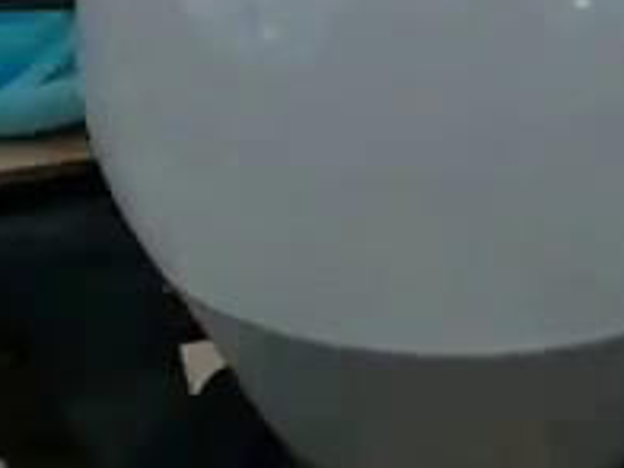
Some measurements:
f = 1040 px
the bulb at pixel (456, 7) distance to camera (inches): 2.3
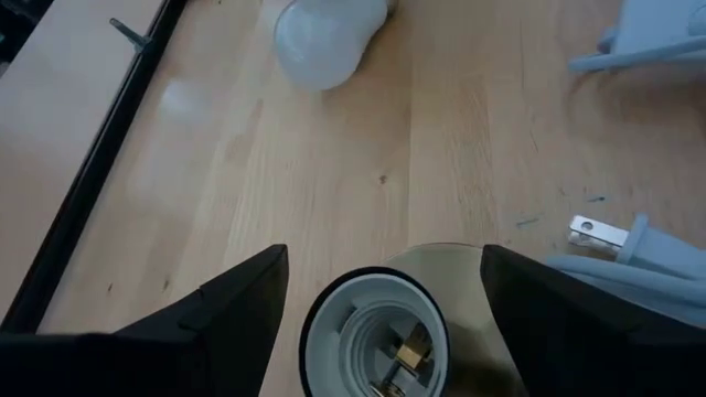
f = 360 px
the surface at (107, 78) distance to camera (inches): 19.1
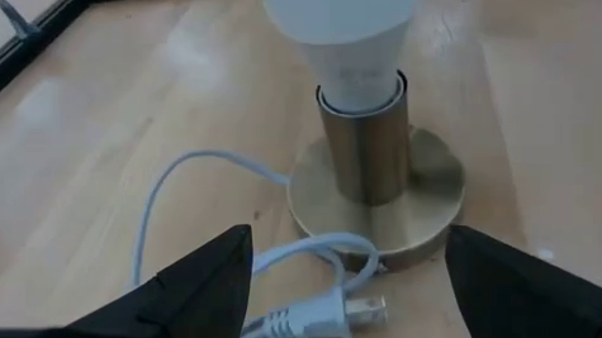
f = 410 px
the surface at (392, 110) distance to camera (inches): 7.0
